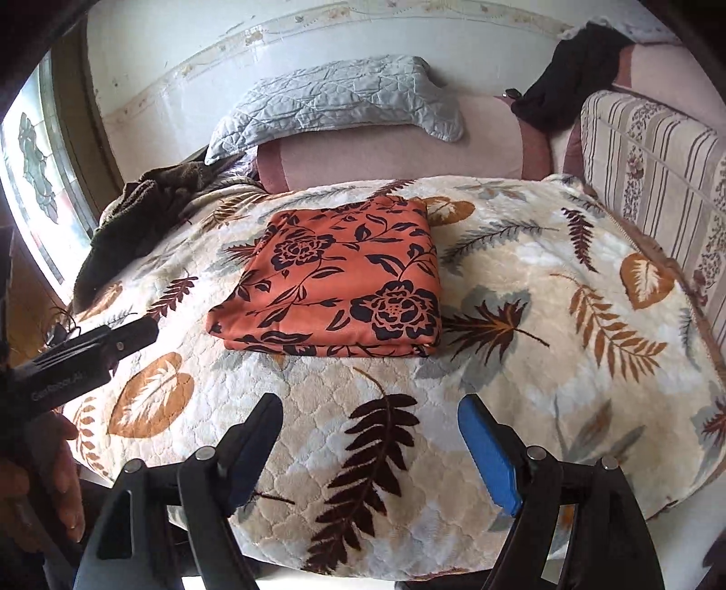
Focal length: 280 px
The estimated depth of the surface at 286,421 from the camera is 22.3 centimeters.
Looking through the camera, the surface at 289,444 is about 20.8 centimeters away.
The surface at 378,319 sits 23.7 centimeters from the camera.
